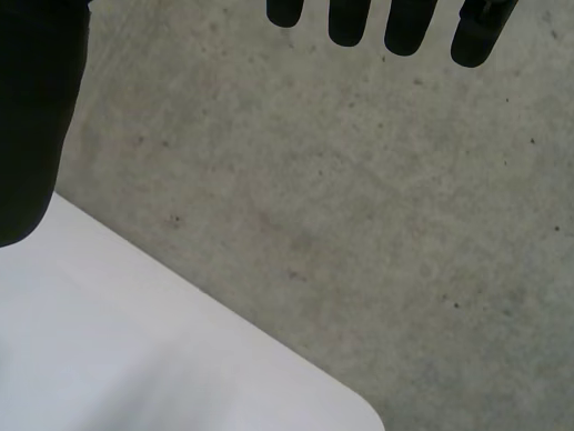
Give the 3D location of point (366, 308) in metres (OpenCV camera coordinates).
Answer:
(0.124, 0.144, 0.693)

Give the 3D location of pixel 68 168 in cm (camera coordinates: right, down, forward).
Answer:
(-35.1, -7.6, 68.1)

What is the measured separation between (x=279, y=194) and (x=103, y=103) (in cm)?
30.5

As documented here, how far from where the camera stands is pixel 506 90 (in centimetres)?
61.4

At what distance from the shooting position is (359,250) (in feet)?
2.21

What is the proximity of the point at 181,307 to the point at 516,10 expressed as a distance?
2.015 ft

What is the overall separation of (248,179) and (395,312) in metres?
0.31

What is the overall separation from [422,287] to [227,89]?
419 mm

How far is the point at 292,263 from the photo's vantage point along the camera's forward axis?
687 millimetres

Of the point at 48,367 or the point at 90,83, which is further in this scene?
the point at 90,83

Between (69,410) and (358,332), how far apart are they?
1.474 ft

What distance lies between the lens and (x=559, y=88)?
60.9 cm

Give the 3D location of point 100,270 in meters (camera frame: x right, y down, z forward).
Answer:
(-0.249, 0.073, 0.574)

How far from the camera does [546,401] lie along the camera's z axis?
0.70 metres

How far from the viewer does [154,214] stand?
27.03 inches

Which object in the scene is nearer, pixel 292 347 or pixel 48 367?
pixel 48 367

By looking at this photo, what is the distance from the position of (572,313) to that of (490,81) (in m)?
0.37

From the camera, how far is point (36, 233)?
553 millimetres

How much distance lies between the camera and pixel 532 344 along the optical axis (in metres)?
0.69

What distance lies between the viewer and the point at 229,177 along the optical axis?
0.67 m
